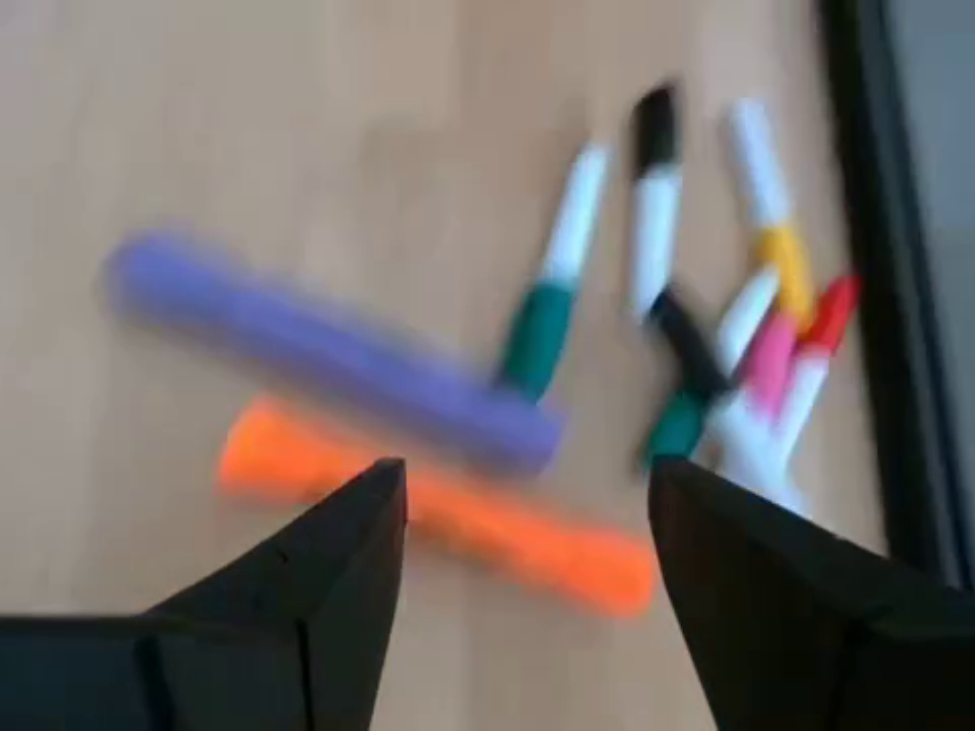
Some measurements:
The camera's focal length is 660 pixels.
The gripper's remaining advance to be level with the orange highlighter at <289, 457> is 4.8 cm.
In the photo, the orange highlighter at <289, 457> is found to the left of the gripper.
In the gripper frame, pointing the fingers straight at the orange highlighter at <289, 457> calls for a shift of 5.3 cm left and 2.2 cm down.
